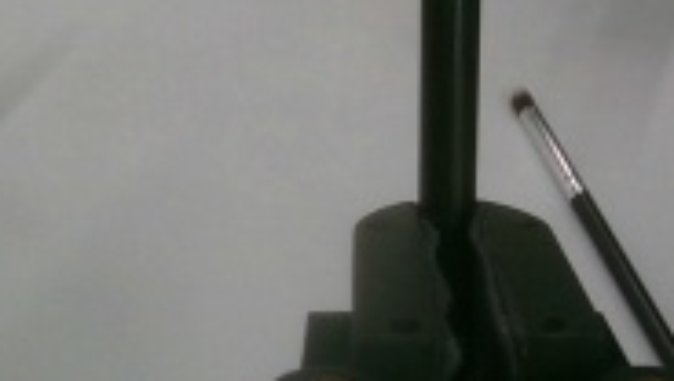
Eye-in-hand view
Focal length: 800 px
### In this image, which is closer: the point at (x=294, y=324) or the point at (x=393, y=16)?
The point at (x=294, y=324)

### In this image, which is closer: the point at (x=272, y=181) or the point at (x=163, y=335)?
The point at (x=163, y=335)

### In this image, which is closer: the point at (x=324, y=104) or the point at (x=195, y=243)?
The point at (x=195, y=243)

### Give the depth of the point at (x=93, y=170) relative to the camera. [centimetres] Roughly is fine.
27 cm

### What's the spatial distance between the point at (x=324, y=104) and the point at (x=272, y=181)? [centimetres] Roughly is fine.
4 cm

